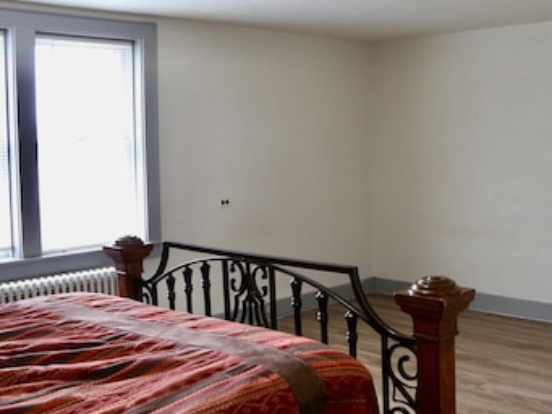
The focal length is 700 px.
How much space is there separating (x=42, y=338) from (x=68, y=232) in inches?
94.4

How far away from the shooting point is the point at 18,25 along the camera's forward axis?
14.4 feet

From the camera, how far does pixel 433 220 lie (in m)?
6.19

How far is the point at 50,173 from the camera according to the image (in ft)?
15.4

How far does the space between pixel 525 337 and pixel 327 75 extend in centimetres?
276

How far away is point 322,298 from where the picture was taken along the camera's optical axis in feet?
8.44

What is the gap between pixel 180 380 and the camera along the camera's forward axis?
1.94m

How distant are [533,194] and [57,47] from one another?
368cm

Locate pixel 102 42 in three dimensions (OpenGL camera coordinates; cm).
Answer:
(-117, 112, -485)

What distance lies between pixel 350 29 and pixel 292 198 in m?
1.49

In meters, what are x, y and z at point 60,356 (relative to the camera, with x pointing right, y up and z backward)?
(-0.66, -0.46, -2.27)

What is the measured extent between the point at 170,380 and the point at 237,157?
12.2ft

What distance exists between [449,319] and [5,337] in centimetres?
148

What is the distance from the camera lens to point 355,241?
6545 mm

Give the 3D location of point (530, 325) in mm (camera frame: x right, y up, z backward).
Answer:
(1983, -930, -5385)

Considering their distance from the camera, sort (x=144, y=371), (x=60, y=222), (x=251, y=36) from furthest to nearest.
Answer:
(x=251, y=36) > (x=60, y=222) > (x=144, y=371)

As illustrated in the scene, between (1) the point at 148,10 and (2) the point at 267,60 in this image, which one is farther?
(2) the point at 267,60

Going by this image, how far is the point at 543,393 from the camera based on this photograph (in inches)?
156

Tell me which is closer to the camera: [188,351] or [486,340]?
[188,351]

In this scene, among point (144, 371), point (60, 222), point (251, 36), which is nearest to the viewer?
point (144, 371)

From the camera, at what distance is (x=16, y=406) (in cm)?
189

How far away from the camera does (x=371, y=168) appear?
6.64 metres

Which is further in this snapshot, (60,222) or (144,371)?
(60,222)
